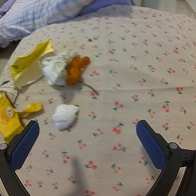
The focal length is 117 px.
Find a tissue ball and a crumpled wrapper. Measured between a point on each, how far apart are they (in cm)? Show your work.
Tissue ball: at (65, 115), depth ≈ 17.0 cm
Crumpled wrapper: at (55, 68), depth ≈ 18.3 cm
Offset across the image ≈ 7.6 cm
Depth offset = 18.3 − 17.0 = 1.3 cm
Straight-line distance = √(offset across the image² + depth offset²) = √(7.6² + 1.3²) = 7.7 cm
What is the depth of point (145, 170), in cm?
11.6
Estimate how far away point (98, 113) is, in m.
0.178
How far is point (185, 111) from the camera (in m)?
0.138
